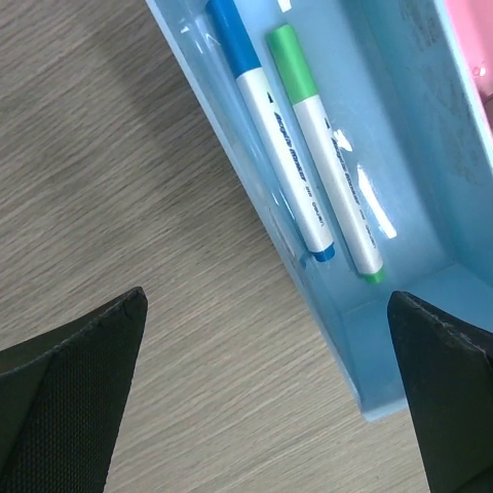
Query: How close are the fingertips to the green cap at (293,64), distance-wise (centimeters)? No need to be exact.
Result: About 10 centimeters from the green cap at (293,64).
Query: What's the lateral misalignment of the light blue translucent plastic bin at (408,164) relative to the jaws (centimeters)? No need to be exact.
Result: My estimate is 7 centimeters to the right.
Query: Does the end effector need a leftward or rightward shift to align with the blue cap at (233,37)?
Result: Left for the blue cap at (233,37).
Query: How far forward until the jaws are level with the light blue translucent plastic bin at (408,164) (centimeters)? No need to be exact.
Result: The light blue translucent plastic bin at (408,164): 7 centimeters.
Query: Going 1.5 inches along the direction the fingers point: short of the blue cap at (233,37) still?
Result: Yes.
